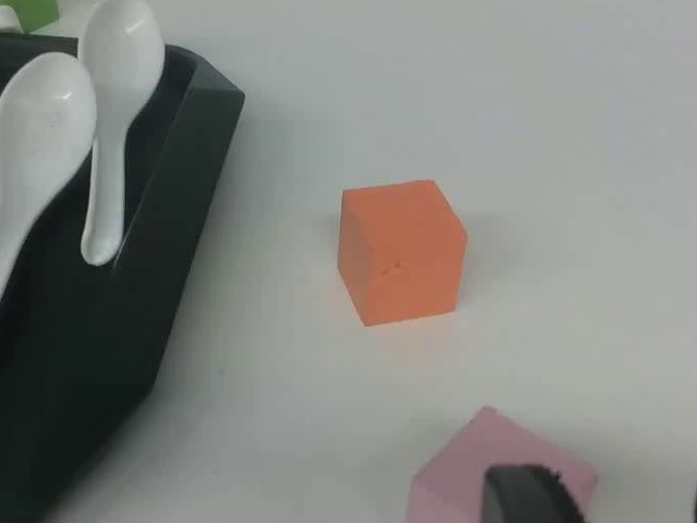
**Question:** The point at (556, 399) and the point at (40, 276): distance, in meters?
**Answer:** Approximately 0.198 m.

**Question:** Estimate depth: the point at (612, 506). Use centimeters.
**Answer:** Around 28.1 cm.

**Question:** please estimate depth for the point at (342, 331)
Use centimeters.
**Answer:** About 34.1 cm.

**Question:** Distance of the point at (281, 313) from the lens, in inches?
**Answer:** Its depth is about 13.7 in.

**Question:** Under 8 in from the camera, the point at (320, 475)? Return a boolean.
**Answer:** False

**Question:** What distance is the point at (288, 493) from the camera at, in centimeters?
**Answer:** Maybe 28.5 cm.

